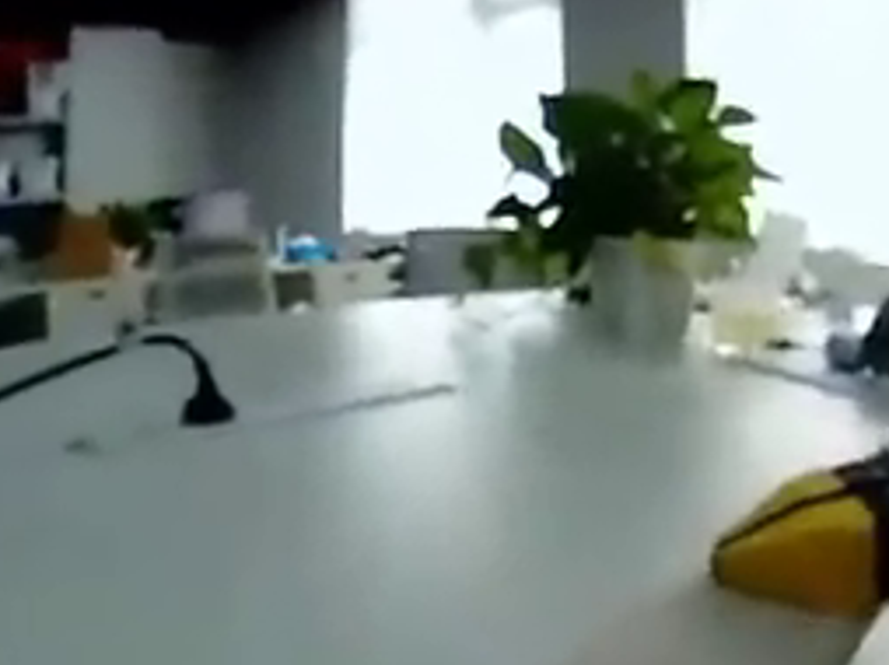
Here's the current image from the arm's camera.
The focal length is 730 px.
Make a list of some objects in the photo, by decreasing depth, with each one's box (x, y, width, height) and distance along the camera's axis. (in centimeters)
white cabinet: [63, 28, 154, 178], 449.1 cm
white cabinet: [315, 259, 84, 49], 328.1 cm
green potted plant: [102, 200, 84, 66], 289.8 cm
white cabinet: [46, 276, 101, 70], 254.8 cm
green potted plant: [490, 74, 280, 272], 87.7 cm

